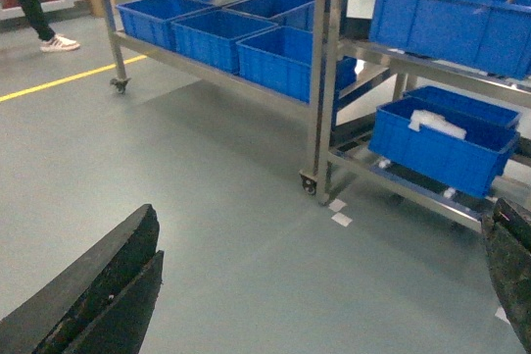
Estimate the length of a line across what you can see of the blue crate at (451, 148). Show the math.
Physical span ≈ 42.7 cm
Edge pixels: (375, 123), (504, 166)
Span in the image = √((504 - 375)² + (166 - 123)²) = 136 px
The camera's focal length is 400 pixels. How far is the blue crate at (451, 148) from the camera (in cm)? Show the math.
Distance from the camera = focal length · physical span / span in the image = 400 · 42.7 / 136 = 125.6 cm
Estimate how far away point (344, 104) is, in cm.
157.5
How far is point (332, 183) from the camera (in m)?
1.705
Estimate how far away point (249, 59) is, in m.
1.631
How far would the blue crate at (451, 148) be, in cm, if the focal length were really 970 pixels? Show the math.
Distance from the camera = focal length · physical span / span in the image = 970 · 42.7 / 136 = 304.6 cm
